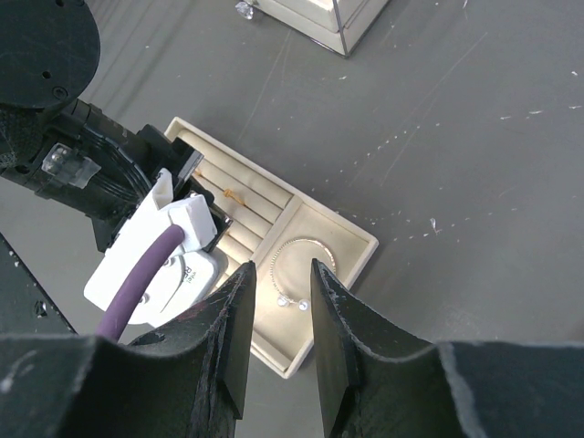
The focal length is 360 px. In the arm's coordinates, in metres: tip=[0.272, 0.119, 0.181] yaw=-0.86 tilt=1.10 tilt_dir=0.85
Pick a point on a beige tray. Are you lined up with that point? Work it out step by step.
Beige tray: pixel (272, 213)
Where the gripper would land if lowered vertically: (335, 284)
Error right in the image ≈ -0.054 m
Error up in the image ≈ 0.063 m
Image right, in the arm's axes = (cos(yaw), sin(yaw)) = (cos(-0.86), sin(-0.86)) = (0.652, -0.758)
Image up, in the arm's axes = (-sin(yaw), cos(yaw)) = (0.758, 0.652)
Move = error right * image right + error up * image up = -0.054 * (0.652, -0.758) + 0.063 * (0.758, 0.652) = (0.013, 0.082) m
New position = tip + move = (0.272, 0.119) + (0.013, 0.082) = (0.285, 0.201) m
Distance to move = sqrt(0.013^2 + 0.082^2) = 0.083 m
Lined up (within 0.02 m)? 0.083 >= 0.02, so no
